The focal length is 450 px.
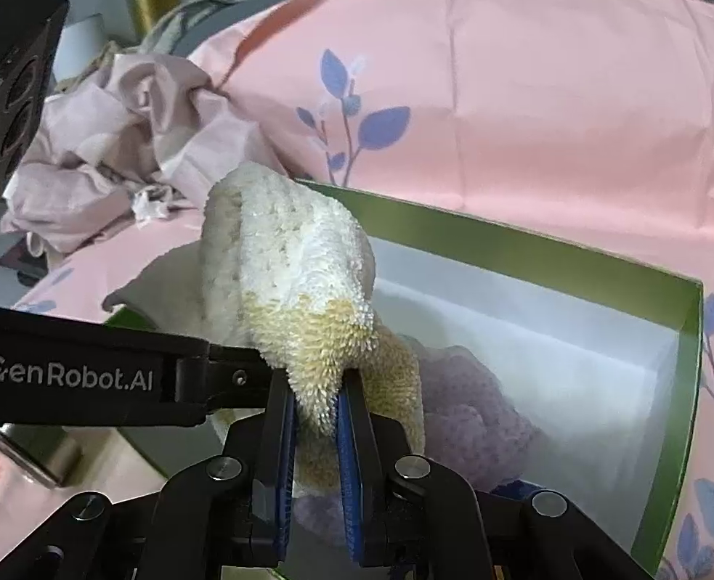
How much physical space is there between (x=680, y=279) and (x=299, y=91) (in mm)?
373

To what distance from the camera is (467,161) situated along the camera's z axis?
39.3cm

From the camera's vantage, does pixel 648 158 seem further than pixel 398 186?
No

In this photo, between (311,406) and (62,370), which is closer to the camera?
(62,370)

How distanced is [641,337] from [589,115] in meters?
0.213

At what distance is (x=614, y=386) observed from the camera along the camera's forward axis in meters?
0.222

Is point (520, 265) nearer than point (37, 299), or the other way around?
point (520, 265)

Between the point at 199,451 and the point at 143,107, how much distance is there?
0.330 metres

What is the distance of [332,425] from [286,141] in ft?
1.301

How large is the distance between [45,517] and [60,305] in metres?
0.207

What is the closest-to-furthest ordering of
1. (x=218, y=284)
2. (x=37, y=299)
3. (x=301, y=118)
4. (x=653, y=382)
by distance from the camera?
(x=218, y=284), (x=653, y=382), (x=37, y=299), (x=301, y=118)

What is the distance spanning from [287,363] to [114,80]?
392 mm

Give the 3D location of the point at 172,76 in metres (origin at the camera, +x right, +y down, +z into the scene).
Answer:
(-0.172, -0.202, 0.364)

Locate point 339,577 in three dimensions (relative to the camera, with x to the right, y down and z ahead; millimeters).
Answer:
(-4, 121, 161)

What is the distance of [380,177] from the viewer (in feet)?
1.446

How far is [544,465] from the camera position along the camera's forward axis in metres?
0.198

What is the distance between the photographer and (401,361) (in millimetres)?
119

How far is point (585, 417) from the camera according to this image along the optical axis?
21.3cm

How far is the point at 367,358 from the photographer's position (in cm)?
11.0

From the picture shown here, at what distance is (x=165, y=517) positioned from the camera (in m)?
0.060

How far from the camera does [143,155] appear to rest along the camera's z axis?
1.370 feet

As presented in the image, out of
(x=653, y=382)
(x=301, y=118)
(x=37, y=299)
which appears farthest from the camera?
(x=301, y=118)

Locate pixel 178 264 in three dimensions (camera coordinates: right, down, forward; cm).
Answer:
(-6.7, -0.9, 15.8)
